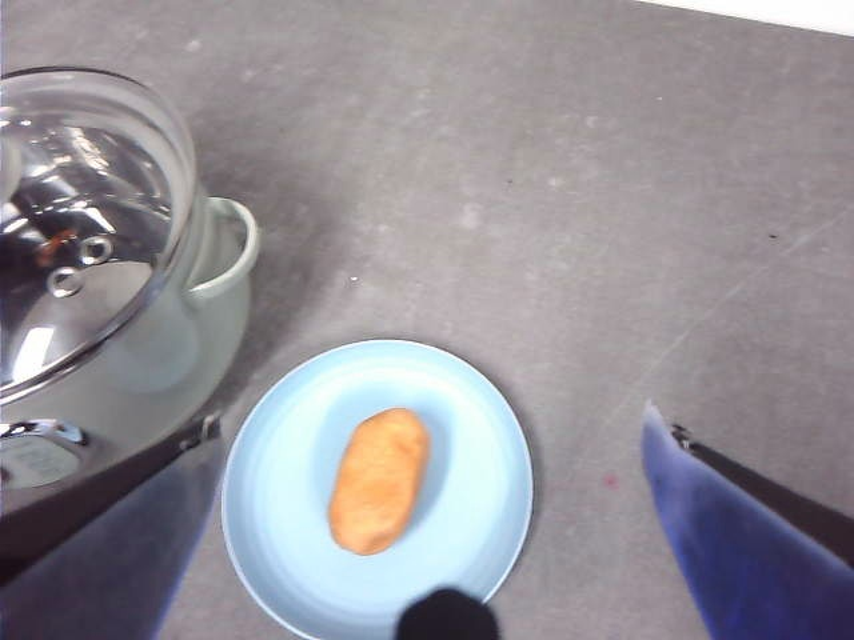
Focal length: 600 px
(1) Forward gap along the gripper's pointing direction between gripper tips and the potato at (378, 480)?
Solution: ~18.2 cm.
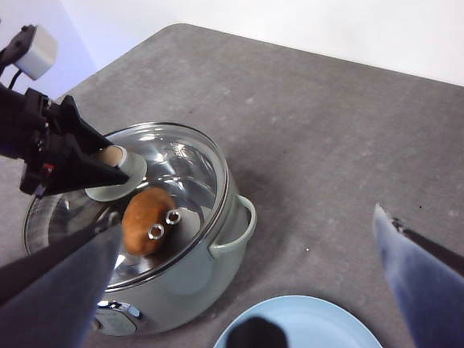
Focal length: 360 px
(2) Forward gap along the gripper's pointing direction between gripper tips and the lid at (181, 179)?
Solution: ~35.9 cm.
